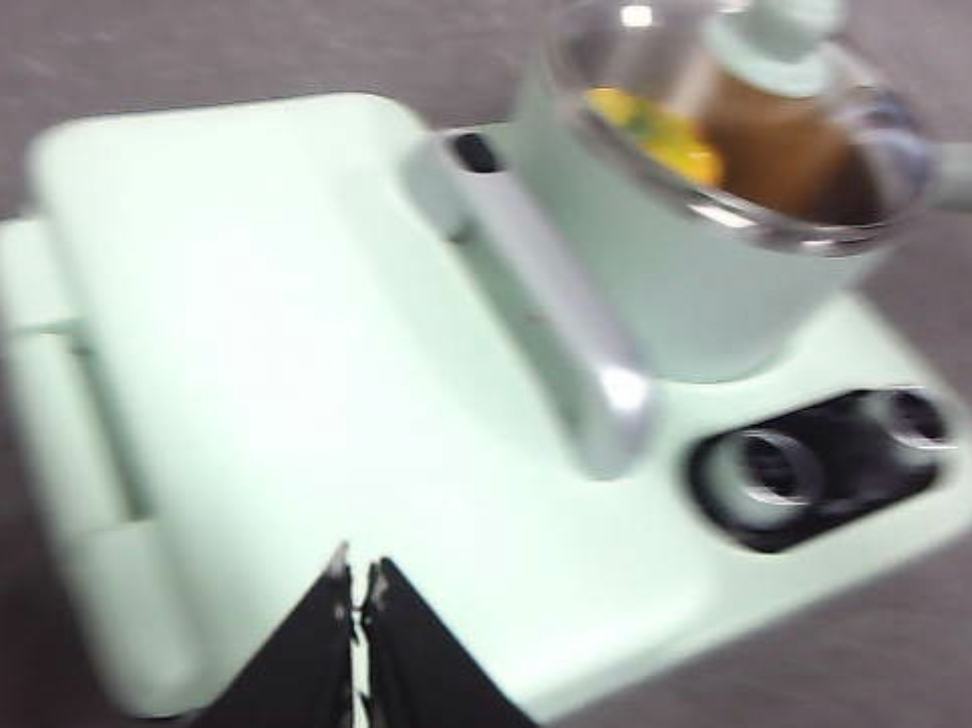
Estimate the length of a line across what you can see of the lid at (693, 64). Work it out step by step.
Physical size ≈ 15.5 cm
Edges: (566, 1), (926, 181)
Apparent size = sqrt((926 - 566)^2 + (181 - 1)^2) = 402 px
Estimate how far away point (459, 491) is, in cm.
28.7
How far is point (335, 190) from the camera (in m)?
0.36
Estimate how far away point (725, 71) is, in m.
0.35
